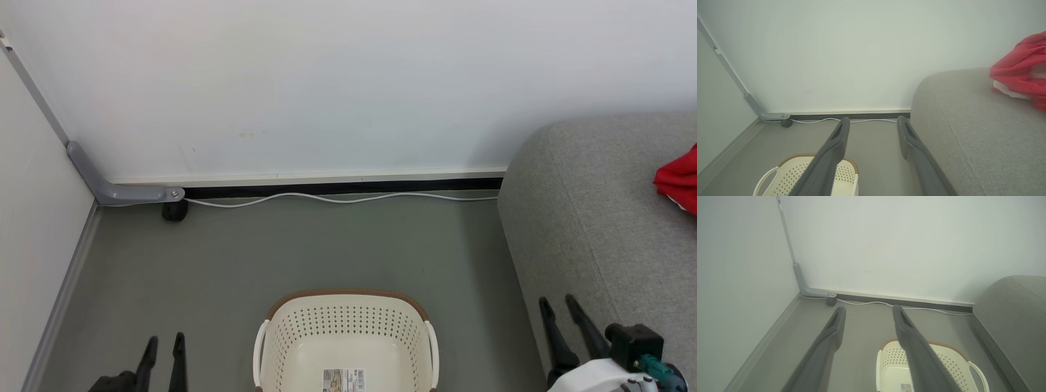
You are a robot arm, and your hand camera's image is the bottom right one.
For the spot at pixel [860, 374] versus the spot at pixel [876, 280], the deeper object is the spot at pixel [876, 280].
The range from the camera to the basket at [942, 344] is 452 millimetres.
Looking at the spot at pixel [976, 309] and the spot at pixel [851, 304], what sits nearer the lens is the spot at pixel [976, 309].
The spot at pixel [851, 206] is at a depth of 535 millimetres.
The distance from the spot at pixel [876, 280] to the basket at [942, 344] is 451 millimetres.
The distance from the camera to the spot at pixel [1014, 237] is 556 millimetres.
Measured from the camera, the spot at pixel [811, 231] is 603 millimetres away.
